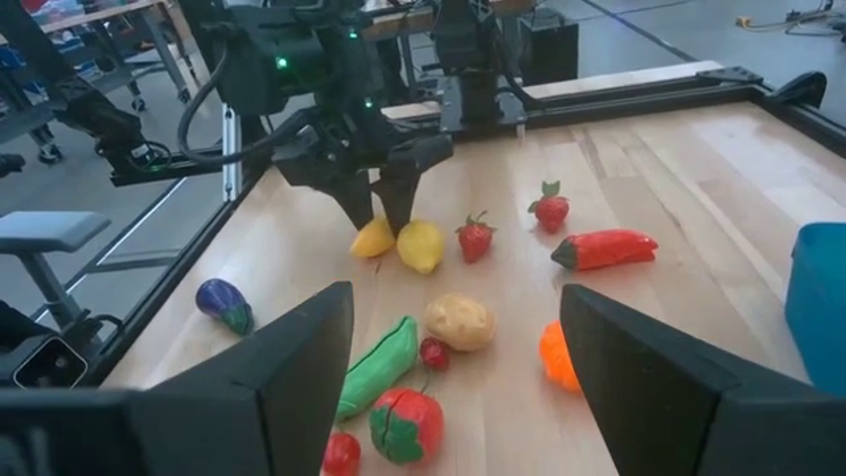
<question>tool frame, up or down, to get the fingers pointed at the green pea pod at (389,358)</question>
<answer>In the gripper frame, pointing straight at the green pea pod at (389,358) requires the gripper to move down.</answer>
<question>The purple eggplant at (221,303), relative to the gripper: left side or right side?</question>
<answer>Left, that's it.</answer>
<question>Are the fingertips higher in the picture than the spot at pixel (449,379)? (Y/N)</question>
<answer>Y.</answer>
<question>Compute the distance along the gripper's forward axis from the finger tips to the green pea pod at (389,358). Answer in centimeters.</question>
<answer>I'd say 15.8 cm.</answer>
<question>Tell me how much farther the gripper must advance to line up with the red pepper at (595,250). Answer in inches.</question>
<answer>The red pepper at (595,250): 9.4 in.</answer>
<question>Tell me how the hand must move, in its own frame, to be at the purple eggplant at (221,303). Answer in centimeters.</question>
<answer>It's 19.3 cm left, 13.8 cm down and 24.3 cm forward in the gripper's frame.</answer>
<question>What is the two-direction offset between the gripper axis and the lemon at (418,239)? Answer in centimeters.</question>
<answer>The alignment correction needed for the lemon at (418,239) in gripper coordinates is 1.4 cm left and 9.2 cm down.</answer>
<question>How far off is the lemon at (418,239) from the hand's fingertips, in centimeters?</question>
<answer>30.0 cm away.</answer>
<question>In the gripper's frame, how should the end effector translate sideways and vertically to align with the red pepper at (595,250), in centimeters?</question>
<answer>The sideways and vertical offset from the gripper's axis to the red pepper at (595,250) is 13.6 cm right and 8.3 cm down.</answer>
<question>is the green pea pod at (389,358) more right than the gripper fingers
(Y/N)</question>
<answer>N</answer>
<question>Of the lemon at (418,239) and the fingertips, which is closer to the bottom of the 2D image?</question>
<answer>The fingertips are nearer the bottom of the 2D image than the lemon at (418,239).</answer>
